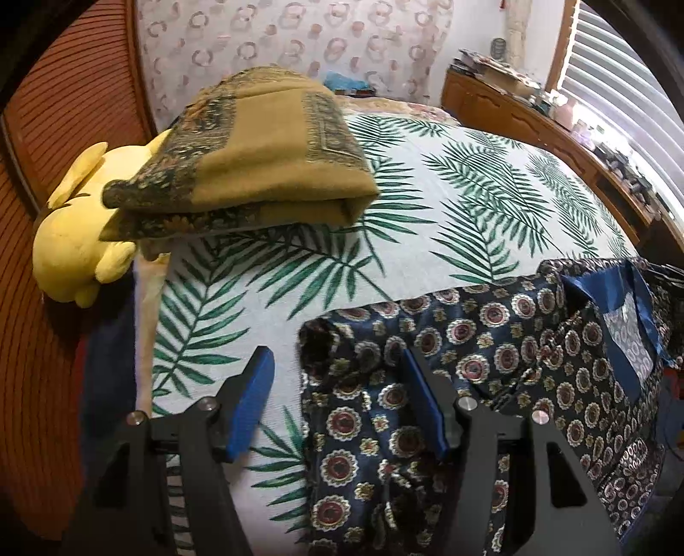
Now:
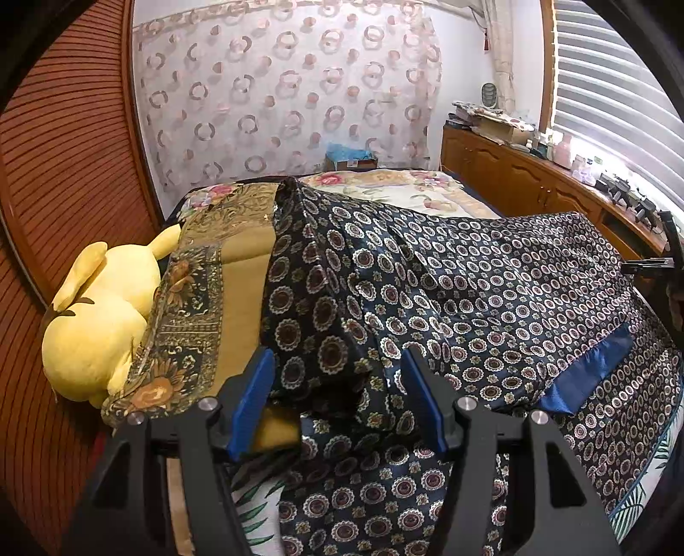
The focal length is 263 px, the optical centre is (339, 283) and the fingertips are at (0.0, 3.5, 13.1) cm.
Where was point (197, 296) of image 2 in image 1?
[210, 119]
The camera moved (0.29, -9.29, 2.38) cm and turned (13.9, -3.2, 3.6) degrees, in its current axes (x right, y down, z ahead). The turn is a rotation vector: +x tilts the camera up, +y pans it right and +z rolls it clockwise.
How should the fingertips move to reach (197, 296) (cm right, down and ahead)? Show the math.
In image 1: (210, 119)
Lens distortion: too large to triangulate
Depth ≈ 17.1 cm
Right of the camera ≈ -10.3 cm
Down from the camera ≈ 0.9 cm
Offset = (right, down, depth) − fingertips = (-10.3, 0.9, 17.1) − (0.0, 3.5, 13.1) = (-10.3, -2.6, 4.0) cm
Between the fingers? no
